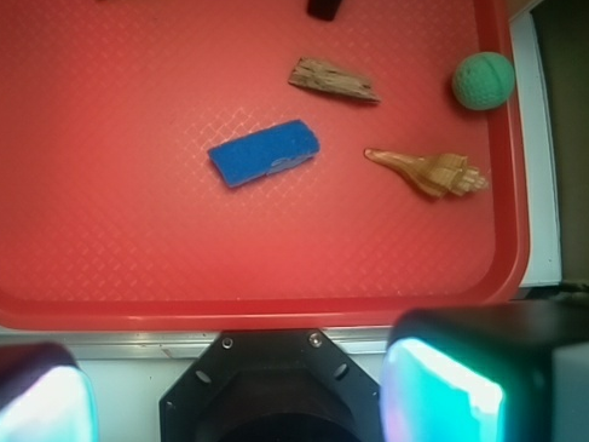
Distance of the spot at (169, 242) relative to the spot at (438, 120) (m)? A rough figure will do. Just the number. 0.22
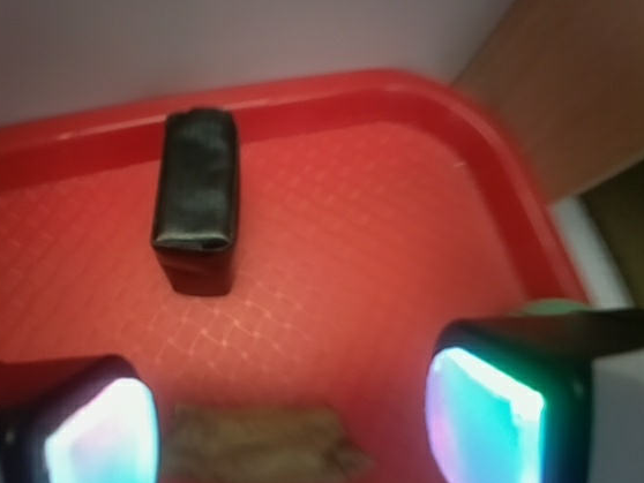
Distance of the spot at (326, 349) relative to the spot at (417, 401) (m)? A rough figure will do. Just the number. 0.04
